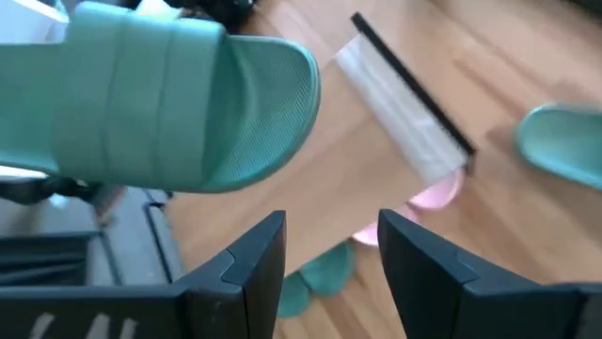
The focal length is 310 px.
Distance the end effector must still advance to draw level with the sage-green slide at pixel (559, 132)?
[a] 16.0 centimeters
[b] 26.9 centimeters
=> b
is the gripper right of the sage-green slide at pixel (559, 132)
[a] Yes
[b] No
=> b
